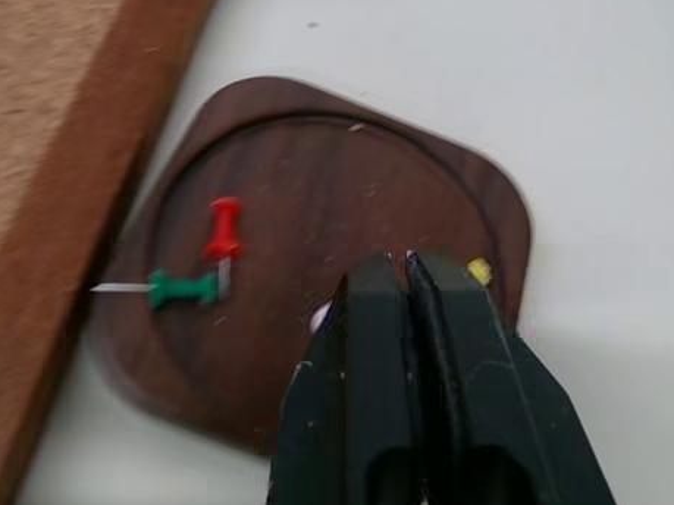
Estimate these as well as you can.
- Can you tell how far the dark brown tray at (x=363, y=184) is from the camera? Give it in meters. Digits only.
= 0.144
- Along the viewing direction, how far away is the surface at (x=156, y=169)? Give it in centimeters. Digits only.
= 13.6
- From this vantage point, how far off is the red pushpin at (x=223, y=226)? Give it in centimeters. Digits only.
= 12.9
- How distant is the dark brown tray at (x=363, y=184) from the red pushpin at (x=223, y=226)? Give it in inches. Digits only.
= 1.5
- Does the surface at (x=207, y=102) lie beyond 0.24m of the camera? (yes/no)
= no
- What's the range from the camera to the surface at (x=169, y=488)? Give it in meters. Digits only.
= 0.114
